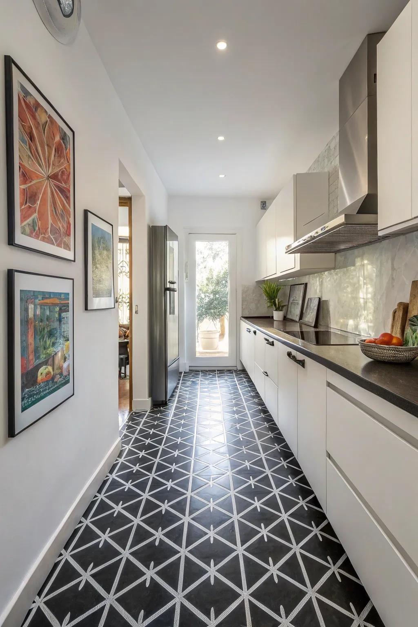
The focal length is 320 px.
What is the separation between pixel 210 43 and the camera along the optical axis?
1882mm

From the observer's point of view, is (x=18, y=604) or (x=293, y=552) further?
(x=293, y=552)

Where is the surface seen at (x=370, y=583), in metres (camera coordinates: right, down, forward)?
(0.55, 0.92, 1.10)

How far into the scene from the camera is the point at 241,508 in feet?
5.78

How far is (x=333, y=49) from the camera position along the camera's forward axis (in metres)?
1.91

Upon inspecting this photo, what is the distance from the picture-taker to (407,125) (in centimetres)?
132

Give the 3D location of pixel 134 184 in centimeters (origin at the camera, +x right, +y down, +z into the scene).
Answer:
(-67, -116, 291)

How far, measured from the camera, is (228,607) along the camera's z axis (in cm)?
119

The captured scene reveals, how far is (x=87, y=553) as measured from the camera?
1.46 meters

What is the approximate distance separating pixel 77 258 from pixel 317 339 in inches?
64.2

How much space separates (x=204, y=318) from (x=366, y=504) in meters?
3.99

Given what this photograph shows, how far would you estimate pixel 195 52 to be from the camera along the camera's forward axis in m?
1.95

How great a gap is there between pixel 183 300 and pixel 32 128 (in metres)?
3.77

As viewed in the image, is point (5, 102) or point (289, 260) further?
point (289, 260)

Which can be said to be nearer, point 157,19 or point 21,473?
point 21,473

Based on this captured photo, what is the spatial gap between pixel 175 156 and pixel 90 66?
1.69m

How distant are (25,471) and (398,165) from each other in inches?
76.0

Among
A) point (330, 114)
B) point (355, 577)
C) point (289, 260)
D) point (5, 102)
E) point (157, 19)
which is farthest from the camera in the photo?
point (289, 260)

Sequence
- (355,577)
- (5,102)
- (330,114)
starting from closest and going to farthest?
(5,102) < (355,577) < (330,114)

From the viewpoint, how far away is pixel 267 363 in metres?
2.94

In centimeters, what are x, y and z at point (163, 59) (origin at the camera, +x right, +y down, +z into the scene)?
(-28, -158, 201)

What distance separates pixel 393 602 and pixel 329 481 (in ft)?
1.78

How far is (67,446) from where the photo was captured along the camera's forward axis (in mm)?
1553
